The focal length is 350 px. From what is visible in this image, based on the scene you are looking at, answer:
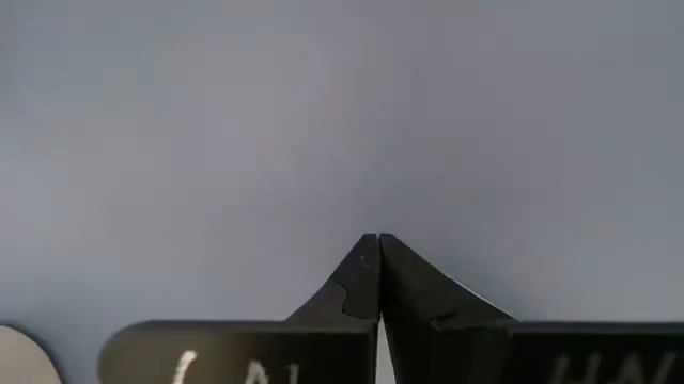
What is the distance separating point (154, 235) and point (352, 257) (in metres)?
0.079

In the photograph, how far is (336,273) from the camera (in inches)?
3.10

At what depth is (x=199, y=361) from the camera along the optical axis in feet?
0.118

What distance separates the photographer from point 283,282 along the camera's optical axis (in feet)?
0.404

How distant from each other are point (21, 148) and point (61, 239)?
3.5cm

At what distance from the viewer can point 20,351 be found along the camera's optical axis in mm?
130

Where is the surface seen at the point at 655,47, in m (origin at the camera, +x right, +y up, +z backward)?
(0.092, 0.044, -0.102)

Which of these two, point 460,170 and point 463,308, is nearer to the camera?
point 463,308

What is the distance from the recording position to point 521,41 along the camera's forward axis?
10.4 cm

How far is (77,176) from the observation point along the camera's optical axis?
12.3 centimetres

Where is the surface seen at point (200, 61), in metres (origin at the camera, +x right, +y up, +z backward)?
(-0.047, 0.044, -0.113)

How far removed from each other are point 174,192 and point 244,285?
41 millimetres

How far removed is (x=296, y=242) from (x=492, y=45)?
3.51 inches

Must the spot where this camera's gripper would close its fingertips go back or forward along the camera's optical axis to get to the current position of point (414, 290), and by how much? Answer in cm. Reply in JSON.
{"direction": "back", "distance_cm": 4.0}

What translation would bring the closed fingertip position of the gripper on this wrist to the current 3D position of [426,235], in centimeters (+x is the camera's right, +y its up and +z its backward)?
(1.8, 0.6, -0.7)

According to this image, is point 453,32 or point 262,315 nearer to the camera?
point 453,32

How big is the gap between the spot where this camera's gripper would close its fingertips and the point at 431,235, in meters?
0.021

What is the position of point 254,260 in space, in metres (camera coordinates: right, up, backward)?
(-0.032, -0.023, -0.123)

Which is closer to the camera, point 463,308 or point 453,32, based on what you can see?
point 463,308

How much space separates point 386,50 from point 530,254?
82 millimetres

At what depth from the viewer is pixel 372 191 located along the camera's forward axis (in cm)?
11.6

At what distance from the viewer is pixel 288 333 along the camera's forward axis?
35 mm

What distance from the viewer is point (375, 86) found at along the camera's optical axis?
0.110 meters

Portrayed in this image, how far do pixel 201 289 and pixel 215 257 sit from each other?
0.014m

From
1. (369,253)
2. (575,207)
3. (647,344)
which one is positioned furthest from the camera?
(575,207)

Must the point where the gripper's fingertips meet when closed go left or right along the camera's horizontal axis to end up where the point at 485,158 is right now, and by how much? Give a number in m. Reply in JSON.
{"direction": "right", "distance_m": 0.035}

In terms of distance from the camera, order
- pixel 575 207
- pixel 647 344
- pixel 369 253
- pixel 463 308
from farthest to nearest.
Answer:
pixel 575 207 > pixel 369 253 > pixel 463 308 > pixel 647 344
